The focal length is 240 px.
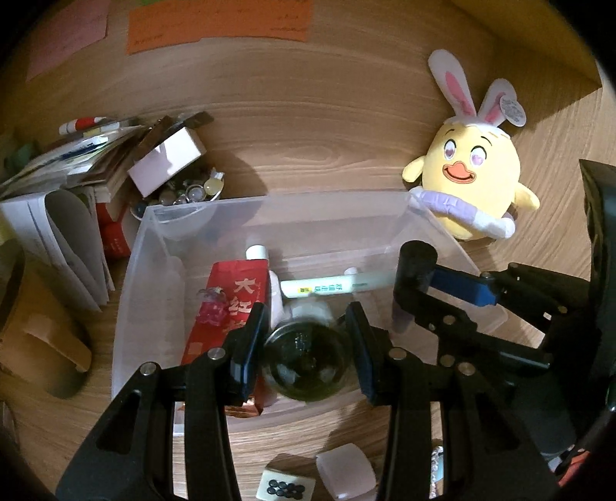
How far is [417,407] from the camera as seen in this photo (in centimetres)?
5.0

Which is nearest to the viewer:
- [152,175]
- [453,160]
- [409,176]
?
[152,175]

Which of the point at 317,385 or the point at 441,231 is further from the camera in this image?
the point at 441,231

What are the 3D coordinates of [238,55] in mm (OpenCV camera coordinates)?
(-75, -210, 184)

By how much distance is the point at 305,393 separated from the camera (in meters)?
0.090

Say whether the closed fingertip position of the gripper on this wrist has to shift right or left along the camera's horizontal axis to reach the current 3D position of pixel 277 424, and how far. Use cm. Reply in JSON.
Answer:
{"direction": "left", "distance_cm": 2.2}

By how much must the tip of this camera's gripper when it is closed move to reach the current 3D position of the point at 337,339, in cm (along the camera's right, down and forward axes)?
(1.3, 0.3, -3.6)

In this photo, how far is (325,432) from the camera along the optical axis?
0.133 meters

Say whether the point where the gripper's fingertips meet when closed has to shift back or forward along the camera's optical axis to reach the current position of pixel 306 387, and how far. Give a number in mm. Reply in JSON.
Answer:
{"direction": "back", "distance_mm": 41}

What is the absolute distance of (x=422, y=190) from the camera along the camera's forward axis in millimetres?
294

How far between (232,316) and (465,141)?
12.97 inches

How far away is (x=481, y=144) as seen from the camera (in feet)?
0.714

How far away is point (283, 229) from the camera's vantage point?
217 millimetres

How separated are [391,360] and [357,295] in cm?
14.1

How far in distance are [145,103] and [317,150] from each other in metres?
0.233

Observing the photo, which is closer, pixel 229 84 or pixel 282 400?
pixel 282 400

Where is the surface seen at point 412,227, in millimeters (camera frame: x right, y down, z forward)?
(112, -24, 237)

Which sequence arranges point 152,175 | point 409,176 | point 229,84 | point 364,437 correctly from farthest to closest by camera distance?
point 409,176 > point 229,84 > point 152,175 > point 364,437

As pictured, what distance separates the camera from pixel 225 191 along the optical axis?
0.298m

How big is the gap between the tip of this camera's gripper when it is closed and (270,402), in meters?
0.079

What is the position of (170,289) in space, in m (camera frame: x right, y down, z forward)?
(-0.117, 0.034, 0.176)

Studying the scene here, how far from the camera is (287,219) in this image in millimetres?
209

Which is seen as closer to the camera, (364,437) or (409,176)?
(364,437)

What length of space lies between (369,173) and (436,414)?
331mm

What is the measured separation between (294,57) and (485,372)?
0.315 meters

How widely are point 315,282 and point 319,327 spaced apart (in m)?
0.104

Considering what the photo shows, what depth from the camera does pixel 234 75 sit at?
7.89 inches
